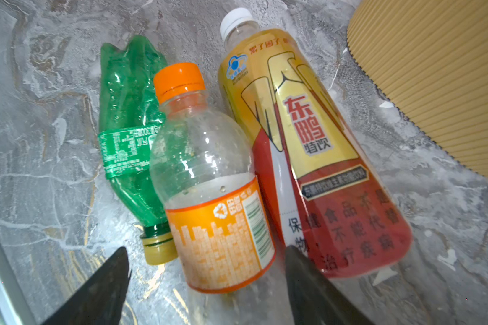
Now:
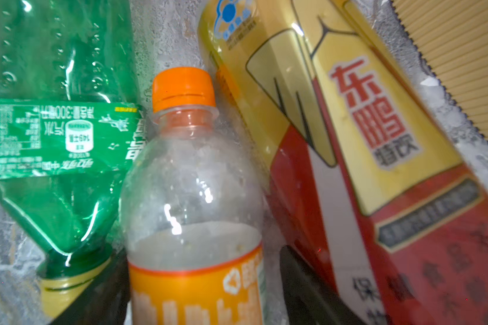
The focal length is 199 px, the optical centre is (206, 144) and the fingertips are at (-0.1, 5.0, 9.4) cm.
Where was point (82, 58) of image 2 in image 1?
[148, 100]
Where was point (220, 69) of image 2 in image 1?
[228, 95]
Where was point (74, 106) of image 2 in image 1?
[150, 126]
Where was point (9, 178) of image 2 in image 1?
[124, 174]
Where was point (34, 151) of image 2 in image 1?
[134, 156]
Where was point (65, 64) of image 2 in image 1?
[140, 105]
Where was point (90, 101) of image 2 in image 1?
[155, 125]
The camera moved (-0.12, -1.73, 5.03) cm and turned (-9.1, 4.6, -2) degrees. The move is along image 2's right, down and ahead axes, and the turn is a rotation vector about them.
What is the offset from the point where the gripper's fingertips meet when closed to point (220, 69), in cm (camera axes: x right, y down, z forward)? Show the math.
In image 1: (228, 95)
Lens distortion: small
With the camera's turn undone = (228, 95) rotated by (9.1, -4.6, 2) degrees = (215, 61)
Shift in y = 61 - 69 = -8 px, too small to triangulate
Estimated depth ~ 8.8 cm
Right of the camera ~ 0.6 cm
Down from the camera ~ -3.1 cm
From the fingertips = (right, down, depth) - fingertips = (0.6, -3.1, 8.8) - (-0.1, 5.0, 9.4) = (0.7, -8.1, -0.6) cm
Is that point where the fingertips would close? no
